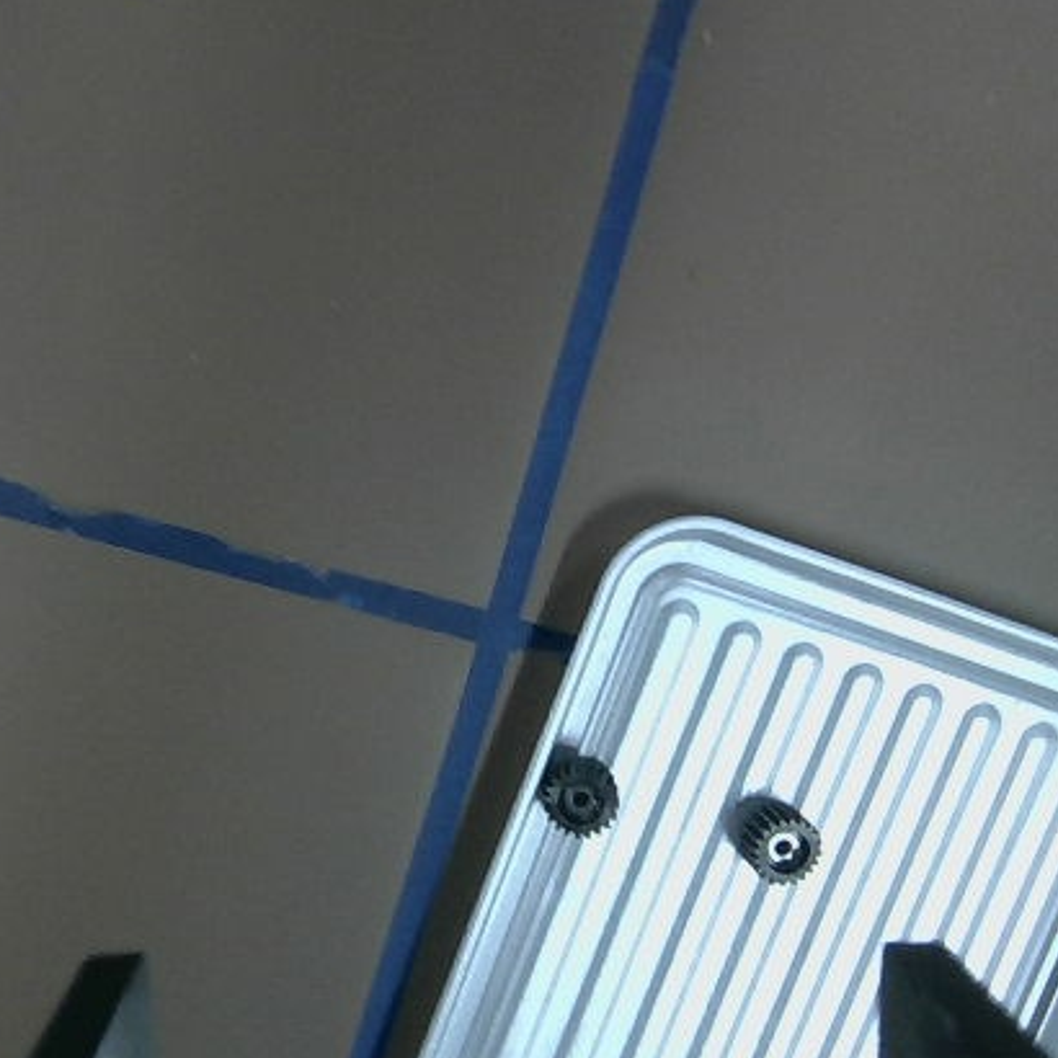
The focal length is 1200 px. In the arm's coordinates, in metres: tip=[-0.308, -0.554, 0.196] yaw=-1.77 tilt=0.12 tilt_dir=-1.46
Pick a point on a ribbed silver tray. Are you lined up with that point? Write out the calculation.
Ribbed silver tray: at (651, 1002)
Going straight down, the gripper lands at: (385, 697)
Gap right in the image: about 0.080 m
Gap up in the image: about -0.098 m
Image right, in the arm's axes = (cos(yaw), sin(yaw)) = (cos(-1.77), sin(-1.77)) = (-0.198, -0.980)
Image up, in the arm's axes = (-sin(yaw), cos(yaw)) = (0.980, -0.198)
Move = gap right * image right + gap up * image up = 0.080 * (-0.198, -0.980) + (-0.098) * (0.980, -0.198) = (-0.112, -0.059) m
New position = tip + move = (-0.308, -0.554) + (-0.112, -0.059) = (-0.420, -0.613) m
Length of the move = sqrt((-0.112)^2 + (-0.059)^2) = 0.127 m
Lined up (within 0.02 m)? 0.127 >= 0.02, so no
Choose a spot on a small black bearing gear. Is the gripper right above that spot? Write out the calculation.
Small black bearing gear: at (576, 788)
Going straight down, the gripper lands at: (385, 697)
Gap right in the image: about 0.054 m
Gap up in the image: about -0.027 m
Image right, in the arm's axes = (cos(yaw), sin(yaw)) = (cos(-1.77), sin(-1.77)) = (-0.198, -0.980)
Image up, in the arm's axes = (-sin(yaw), cos(yaw)) = (0.980, -0.198)
Move = gap right * image right + gap up * image up = 0.054 * (-0.198, -0.980) + (-0.027) * (0.980, -0.198) = (-0.037, -0.048) m
New position = tip + move = (-0.308, -0.554) + (-0.037, -0.048) = (-0.345, -0.602) m
Length of the move = sqrt((-0.037)^2 + (-0.048)^2) = 0.061 m
Lined up (within 0.02 m)? 0.061 >= 0.02, so no
